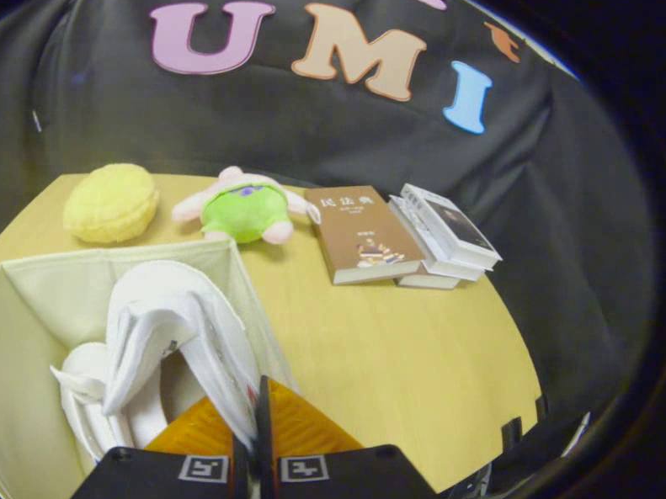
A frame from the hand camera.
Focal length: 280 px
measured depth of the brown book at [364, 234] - 510 millimetres
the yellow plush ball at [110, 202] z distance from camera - 308 millimetres
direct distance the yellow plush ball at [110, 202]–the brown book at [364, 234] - 434 millimetres
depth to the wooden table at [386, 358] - 371 millimetres
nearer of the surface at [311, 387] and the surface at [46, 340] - The surface at [46, 340]
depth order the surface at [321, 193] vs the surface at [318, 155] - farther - The surface at [318, 155]
